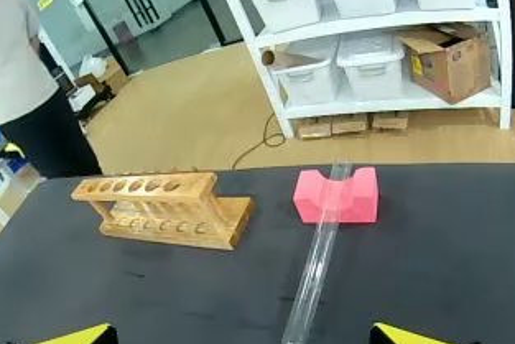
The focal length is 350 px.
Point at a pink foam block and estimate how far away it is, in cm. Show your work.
Location: (354, 195)
Opposite edges: (293, 195), (377, 195)
Apparent size = 377 - 293 = 84 px
Actual size ≈ 8.3 cm
Depth = focal length * actual size / apparent size = 350 * 8.3 / 84 = 34.6 cm
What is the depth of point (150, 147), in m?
2.44
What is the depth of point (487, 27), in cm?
113.0
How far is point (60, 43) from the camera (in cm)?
413.6
